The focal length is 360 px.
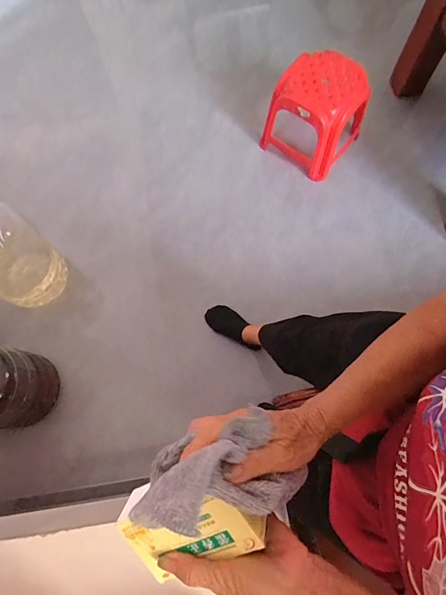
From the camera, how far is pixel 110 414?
1149 millimetres

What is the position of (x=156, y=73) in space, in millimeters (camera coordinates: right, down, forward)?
(-261, -876, 1412)

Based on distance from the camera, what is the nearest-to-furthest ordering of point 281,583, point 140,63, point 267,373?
point 281,583
point 267,373
point 140,63

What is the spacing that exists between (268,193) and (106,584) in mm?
1177

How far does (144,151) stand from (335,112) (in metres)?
0.67

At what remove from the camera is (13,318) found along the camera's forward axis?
1.21m

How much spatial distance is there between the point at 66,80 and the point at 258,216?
96.7cm

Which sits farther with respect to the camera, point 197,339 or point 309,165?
point 309,165

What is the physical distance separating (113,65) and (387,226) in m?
1.25

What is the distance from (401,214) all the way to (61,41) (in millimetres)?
1483

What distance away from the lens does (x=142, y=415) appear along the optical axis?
3.735 feet

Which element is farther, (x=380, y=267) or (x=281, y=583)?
(x=380, y=267)

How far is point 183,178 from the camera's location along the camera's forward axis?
4.329 ft

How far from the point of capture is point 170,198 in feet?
4.19

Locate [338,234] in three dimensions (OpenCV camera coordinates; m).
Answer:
(0.393, -0.216, 1.233)

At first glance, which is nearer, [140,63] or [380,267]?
[380,267]

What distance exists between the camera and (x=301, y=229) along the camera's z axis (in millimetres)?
1222

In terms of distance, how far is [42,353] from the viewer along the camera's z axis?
3.872ft

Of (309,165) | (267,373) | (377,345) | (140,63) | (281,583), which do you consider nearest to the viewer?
(281,583)

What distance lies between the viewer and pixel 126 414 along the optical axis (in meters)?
1.15

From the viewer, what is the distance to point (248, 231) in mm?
1206

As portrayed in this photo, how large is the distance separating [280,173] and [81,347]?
924 mm

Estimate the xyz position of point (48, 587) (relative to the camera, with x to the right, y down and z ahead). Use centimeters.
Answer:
(-25.3, 41.8, 52.2)
